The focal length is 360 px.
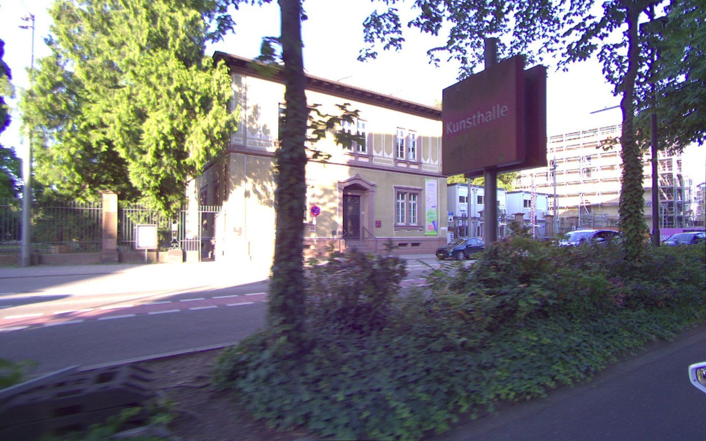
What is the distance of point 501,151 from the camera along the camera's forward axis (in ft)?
14.8

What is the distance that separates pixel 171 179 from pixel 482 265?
61.8 feet

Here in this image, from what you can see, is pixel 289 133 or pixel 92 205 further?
pixel 92 205

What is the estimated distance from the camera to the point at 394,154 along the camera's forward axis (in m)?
25.7

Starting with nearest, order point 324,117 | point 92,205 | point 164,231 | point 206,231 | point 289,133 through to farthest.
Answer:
point 289,133, point 324,117, point 92,205, point 164,231, point 206,231

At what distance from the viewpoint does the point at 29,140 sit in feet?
49.7

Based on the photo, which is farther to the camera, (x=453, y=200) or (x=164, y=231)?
(x=453, y=200)

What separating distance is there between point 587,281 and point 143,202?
735 inches

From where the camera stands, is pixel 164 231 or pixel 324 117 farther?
pixel 164 231

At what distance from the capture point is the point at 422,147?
1063 inches

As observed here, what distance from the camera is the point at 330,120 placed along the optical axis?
9.73ft

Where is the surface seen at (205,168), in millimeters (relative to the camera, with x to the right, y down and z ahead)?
(-10113, -3505, 24337)

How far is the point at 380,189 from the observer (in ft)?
81.2

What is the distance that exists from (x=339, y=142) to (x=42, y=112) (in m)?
16.8

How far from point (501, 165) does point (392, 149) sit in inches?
819

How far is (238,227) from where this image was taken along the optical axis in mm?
19368

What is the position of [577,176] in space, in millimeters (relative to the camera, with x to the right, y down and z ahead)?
(37337, -7513, 60890)

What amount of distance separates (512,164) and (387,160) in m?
20.5

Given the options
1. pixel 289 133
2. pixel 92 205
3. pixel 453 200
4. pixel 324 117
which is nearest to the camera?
pixel 289 133

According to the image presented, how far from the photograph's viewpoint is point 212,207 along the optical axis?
22650 millimetres

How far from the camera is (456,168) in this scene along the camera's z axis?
522cm

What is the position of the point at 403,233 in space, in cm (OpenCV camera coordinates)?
(343, 75, 2585)

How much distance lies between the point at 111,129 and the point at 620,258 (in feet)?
54.1
